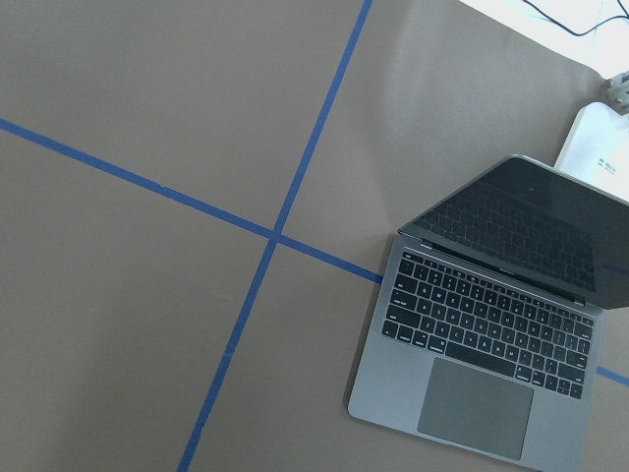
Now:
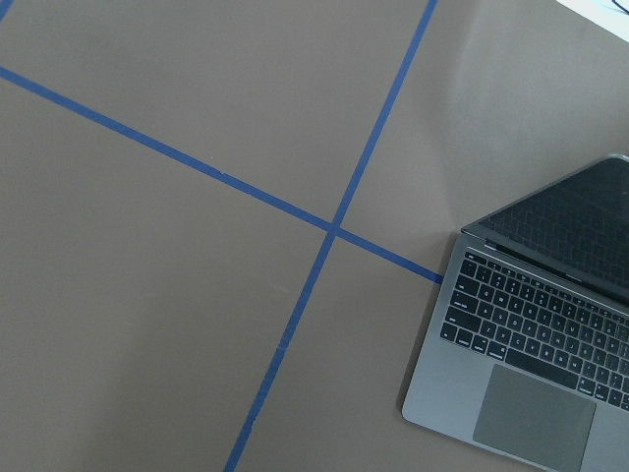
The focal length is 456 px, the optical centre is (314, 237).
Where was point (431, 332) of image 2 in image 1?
[373, 330]
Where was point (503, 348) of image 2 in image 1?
[443, 342]
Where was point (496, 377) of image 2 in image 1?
[437, 370]
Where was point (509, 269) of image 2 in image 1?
[445, 266]
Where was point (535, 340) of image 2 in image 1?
[472, 333]
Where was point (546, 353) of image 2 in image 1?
[484, 344]
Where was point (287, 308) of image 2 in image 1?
[232, 315]
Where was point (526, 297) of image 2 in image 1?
[462, 292]
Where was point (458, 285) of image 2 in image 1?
[397, 284]
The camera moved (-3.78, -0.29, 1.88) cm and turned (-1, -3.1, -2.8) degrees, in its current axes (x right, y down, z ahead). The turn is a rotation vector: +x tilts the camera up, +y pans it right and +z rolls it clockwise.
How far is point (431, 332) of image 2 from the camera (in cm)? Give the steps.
Match in image 1: (373, 330)
Lens distortion: small
Corrected for the turn = (373, 330) rotated by (1, 3.1, 2.8) degrees = (394, 326)
Disparity in x = 394 - 431 = -37 px
Pixels from centre = 394 - 314 = 80 px
Depth = (focal length * move right - pixels from centre * move ahead) / disparity = (456 * (-3.78) - 80 * 1.88) / (-37) = (-1723.68 - 150.4) / (-37) = -1874.08 / (-37) = 50.7 cm
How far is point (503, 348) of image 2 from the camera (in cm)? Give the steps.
Match in image 1: (443, 342)
Lens distortion: small
Corrected for the turn = (443, 342) rotated by (1, 3.1, 2.8) degrees = (464, 342)
Disparity in x = 464 - 503 = -39 px
Pixels from centre = 464 - 314 = 150 px
Depth = (focal length * move right - pixels from centre * move ahead) / disparity = (456 * (-3.78) - 150 * 1.88) / (-39) = (-1723.68 - 282) / (-39) = -2005.68 / (-39) = 51.4 cm
